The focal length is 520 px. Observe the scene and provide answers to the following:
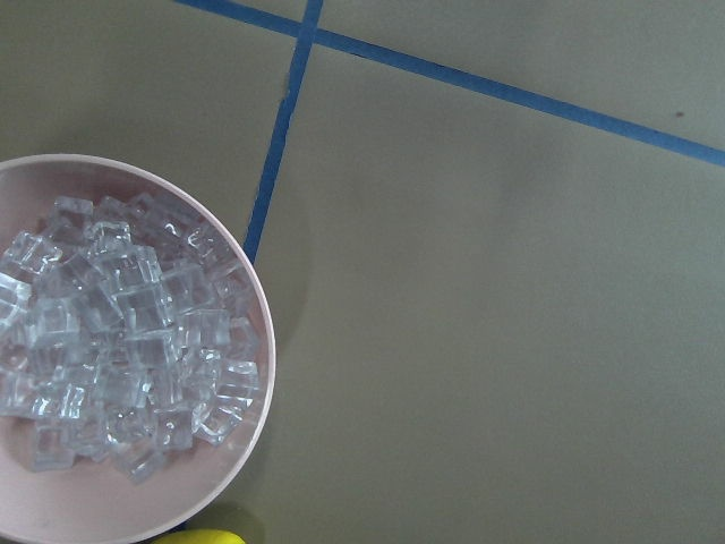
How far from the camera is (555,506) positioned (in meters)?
0.383

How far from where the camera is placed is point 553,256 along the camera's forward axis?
0.367m

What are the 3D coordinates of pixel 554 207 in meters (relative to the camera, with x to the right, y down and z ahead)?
(0.133, -0.043, 0.364)

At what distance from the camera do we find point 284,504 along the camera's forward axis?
14.68 inches

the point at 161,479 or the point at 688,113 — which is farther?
the point at 688,113

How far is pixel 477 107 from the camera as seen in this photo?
0.356m

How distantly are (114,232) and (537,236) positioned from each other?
271 mm

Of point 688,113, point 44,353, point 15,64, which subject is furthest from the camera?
point 688,113

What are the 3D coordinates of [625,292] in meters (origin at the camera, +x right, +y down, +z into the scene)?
(0.186, 0.016, 0.372)

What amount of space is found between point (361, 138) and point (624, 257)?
0.203 meters

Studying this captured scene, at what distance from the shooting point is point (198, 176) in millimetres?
351

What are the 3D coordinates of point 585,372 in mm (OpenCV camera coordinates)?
(159, 73, 376)

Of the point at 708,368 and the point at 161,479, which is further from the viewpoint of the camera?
the point at 708,368

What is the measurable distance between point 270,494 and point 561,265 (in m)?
0.262

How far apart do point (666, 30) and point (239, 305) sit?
339 millimetres

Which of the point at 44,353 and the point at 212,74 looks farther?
the point at 212,74

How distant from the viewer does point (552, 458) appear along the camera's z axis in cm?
38.0

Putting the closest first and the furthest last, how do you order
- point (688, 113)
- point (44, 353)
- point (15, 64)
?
point (44, 353) < point (15, 64) < point (688, 113)

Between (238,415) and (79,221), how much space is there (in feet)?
0.476

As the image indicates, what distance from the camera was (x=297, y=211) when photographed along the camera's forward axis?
1.168 ft

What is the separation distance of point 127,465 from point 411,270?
217 mm

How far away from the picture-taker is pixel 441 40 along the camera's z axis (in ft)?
1.150

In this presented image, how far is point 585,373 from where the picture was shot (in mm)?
376
